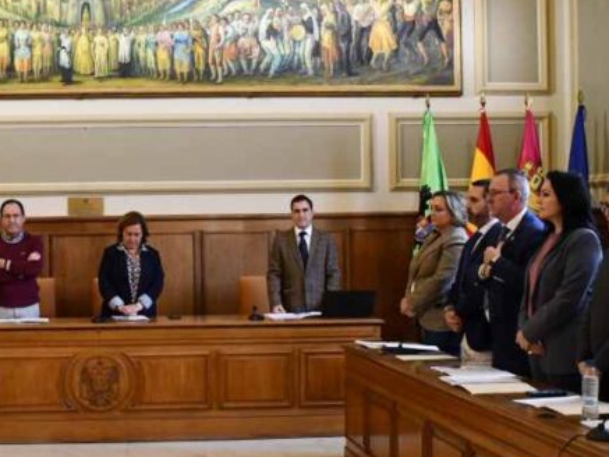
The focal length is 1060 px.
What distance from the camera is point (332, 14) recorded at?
10.1 meters

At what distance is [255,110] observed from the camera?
32.6 ft

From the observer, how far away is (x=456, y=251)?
6988 mm

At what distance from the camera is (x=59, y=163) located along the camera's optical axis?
9611 mm

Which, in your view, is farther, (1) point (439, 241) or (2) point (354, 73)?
(2) point (354, 73)

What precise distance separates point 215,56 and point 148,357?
3395 millimetres

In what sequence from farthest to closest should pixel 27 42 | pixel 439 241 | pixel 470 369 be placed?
pixel 27 42 > pixel 439 241 > pixel 470 369

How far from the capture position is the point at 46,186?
956 centimetres

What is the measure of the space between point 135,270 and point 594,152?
430 centimetres

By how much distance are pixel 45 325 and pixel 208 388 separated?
4.17 ft

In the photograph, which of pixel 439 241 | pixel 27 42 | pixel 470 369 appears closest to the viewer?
pixel 470 369

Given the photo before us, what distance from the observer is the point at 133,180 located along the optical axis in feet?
31.9

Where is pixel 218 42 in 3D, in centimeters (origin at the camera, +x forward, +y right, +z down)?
(986, -80, -172)

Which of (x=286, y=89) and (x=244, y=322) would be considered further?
(x=286, y=89)

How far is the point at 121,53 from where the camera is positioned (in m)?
9.67

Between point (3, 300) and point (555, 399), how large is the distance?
487 centimetres

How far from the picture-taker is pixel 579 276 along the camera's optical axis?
503 cm

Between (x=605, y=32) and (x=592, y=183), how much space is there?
4.28ft

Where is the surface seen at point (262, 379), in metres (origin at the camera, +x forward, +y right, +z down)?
(7.77, -0.31, 1.10)

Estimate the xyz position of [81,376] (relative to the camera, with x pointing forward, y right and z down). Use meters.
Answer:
(7.53, -1.60, 1.07)

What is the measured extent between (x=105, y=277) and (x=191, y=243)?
5.69 ft

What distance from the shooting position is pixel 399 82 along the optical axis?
10219mm
